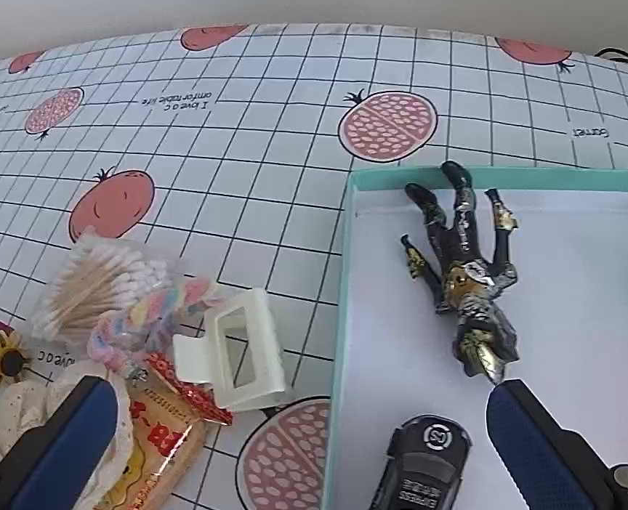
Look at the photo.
distance from the black toy car at (414, 500) to the teal tray at (341, 319), in cm? Reply in plain English.

Roughly 8.4 cm in a straight line.

distance from the point at (525, 332) to the snack packet at (153, 457), in cm? Reply in plain English.

Roughly 18.7 cm in a straight line.

distance from the point at (146, 396) to the point at (574, 173), in cm? Reply in plain English.

Roughly 25.1 cm in a straight line.

distance from the point at (510, 354) to the point at (432, 176), in cm? Reply in plain English.

Roughly 10.2 cm in a straight line.

distance from the point at (214, 136) to the point at (531, 267), in cm? Reply in plain English.

Roughly 22.9 cm in a straight line.

Depth estimate for the point at (574, 173), please. Measure in cm. Reply in plain English.

21.5 cm.

Looking at this photo, would you say the teal tray at (341, 319) is nearer to the camera than the black toy car at (414, 500)?

nope

